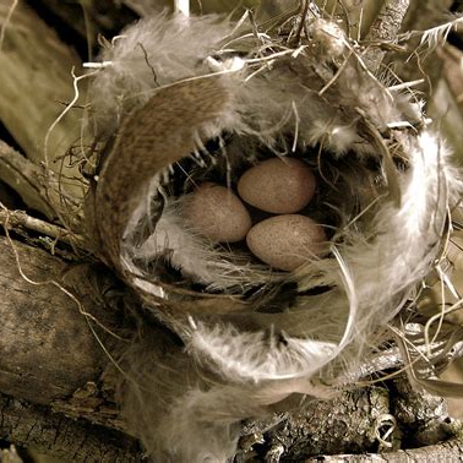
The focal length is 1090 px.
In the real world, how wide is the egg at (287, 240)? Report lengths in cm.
About 1.2 centimeters
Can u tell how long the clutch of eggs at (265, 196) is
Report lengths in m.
About 0.030 meters
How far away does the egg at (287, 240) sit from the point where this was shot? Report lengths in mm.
About 229 millimeters
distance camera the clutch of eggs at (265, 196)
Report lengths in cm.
About 23.4 centimeters
